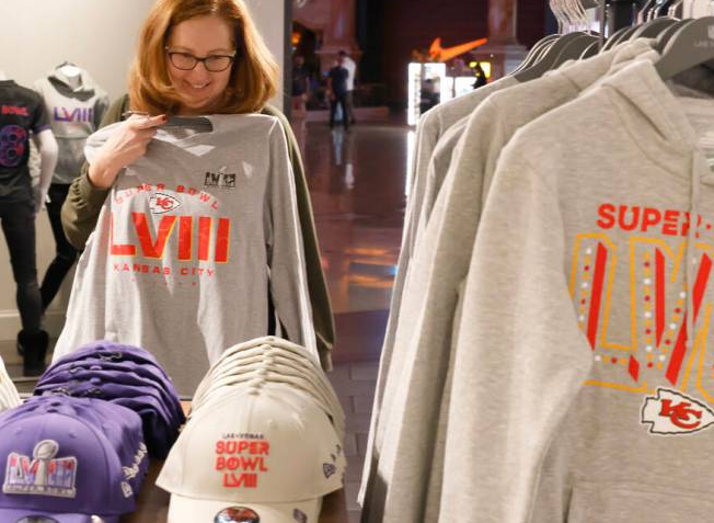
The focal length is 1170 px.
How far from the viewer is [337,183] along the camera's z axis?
14424 millimetres

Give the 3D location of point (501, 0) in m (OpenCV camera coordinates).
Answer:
(3.42, -6.18, 27.69)

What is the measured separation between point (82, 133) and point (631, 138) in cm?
502

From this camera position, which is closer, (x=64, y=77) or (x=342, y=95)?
(x=64, y=77)

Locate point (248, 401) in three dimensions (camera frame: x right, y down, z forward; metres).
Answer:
(-0.13, 0.16, 1.36)

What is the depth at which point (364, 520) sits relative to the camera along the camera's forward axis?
5.20ft

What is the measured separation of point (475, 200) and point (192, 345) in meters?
1.09

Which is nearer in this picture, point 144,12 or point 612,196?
point 612,196

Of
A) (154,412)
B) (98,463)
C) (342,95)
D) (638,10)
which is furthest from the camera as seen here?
(342,95)

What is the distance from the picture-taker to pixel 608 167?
56.1 inches

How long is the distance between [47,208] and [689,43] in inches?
208

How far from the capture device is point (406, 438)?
56.5 inches

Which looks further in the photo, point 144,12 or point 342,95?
point 342,95

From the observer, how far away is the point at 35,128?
5796 mm

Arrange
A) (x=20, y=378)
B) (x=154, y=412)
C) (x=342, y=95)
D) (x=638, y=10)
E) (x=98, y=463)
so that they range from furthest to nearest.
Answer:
(x=342, y=95), (x=20, y=378), (x=638, y=10), (x=154, y=412), (x=98, y=463)

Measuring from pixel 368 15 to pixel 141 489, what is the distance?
31666 mm

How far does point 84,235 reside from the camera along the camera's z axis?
2546 millimetres

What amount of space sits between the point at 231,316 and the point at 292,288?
0.16 meters

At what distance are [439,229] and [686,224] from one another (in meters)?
0.31

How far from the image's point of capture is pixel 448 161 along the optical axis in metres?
1.67

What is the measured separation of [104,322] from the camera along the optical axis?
7.96 feet

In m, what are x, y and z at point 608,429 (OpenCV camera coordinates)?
(0.31, 0.21, 1.43)

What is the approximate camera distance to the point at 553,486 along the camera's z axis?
1422 millimetres
